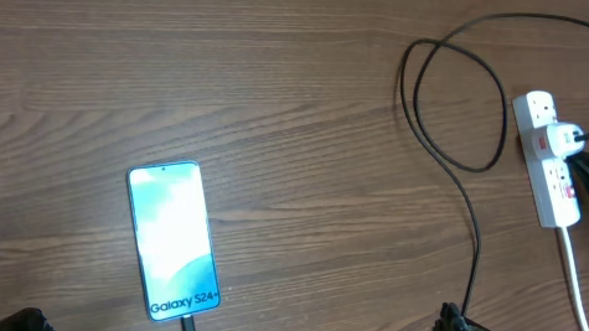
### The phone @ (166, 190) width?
Roughly 3.0 inches.

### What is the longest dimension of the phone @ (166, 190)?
Roughly 6.2 inches.

